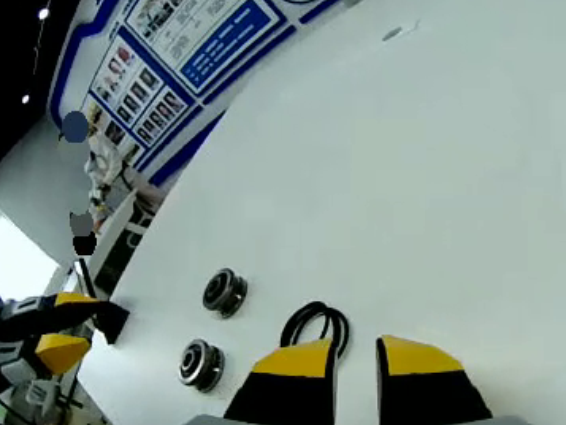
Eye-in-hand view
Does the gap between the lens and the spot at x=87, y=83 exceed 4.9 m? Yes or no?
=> No
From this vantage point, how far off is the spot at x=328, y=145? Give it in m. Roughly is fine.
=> About 0.35 m
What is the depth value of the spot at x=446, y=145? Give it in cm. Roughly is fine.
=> About 21 cm
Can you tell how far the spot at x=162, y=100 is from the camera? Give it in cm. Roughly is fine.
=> About 301 cm
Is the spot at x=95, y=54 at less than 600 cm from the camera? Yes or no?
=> Yes
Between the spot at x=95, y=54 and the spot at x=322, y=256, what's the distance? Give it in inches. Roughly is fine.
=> About 140 in
